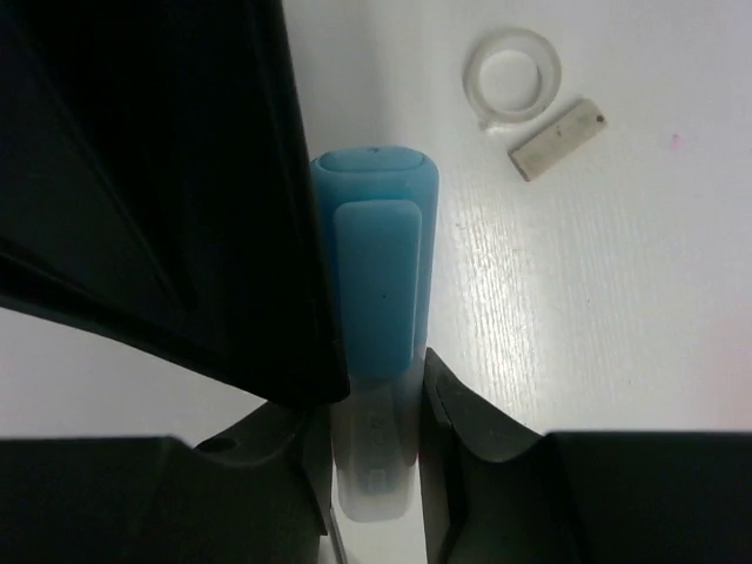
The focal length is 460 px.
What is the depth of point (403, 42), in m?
0.272
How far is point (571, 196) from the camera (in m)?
0.280
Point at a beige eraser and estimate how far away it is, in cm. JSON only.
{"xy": [578, 126], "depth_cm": 26.4}
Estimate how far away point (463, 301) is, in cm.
29.7
